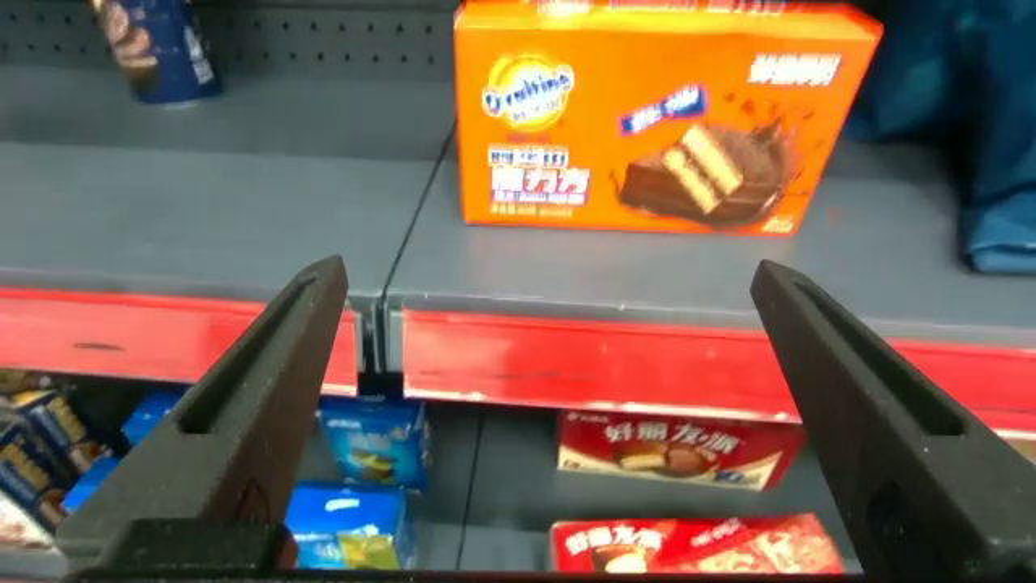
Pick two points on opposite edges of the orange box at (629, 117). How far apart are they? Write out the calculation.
Real size ≈ 18.3 cm
Edge pixels: (458, 117), (844, 117)
Size in pixels = 844 − 458 = 386 px
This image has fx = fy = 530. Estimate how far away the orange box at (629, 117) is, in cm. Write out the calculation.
Depth = focal length × real size / size in pixels = 530 × 18.3 / 386 = 25.1 cm
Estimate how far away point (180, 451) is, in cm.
7.2
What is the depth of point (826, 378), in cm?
9.7
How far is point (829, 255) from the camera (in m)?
0.280
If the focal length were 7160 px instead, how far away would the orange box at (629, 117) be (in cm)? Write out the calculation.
Depth = focal length × real size / size in pixels = 7160 × 18.3 / 386 = 339.5 cm
